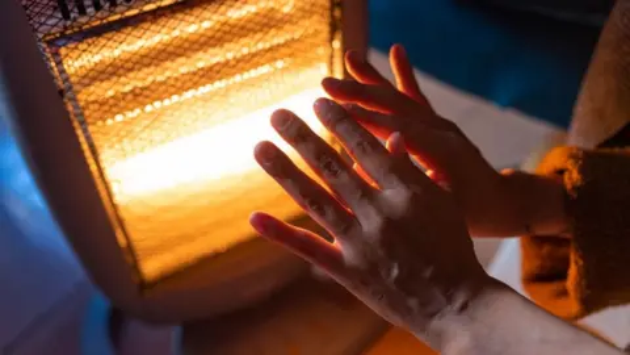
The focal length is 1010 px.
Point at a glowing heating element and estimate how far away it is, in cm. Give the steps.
Position in the image: (206, 154)
Endpoints: (114, 191), (322, 94)
Apparent size = sqrt((322 - 114)^2 + (191 - 94)^2) = 230 px
Real size ≈ 21.0 cm
Distance from the camera = focal length * real size / apparent size = 1010 * 21.0 / 230 = 92.2 cm
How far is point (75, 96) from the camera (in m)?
0.82
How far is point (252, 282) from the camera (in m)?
1.00
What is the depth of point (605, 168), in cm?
101.6
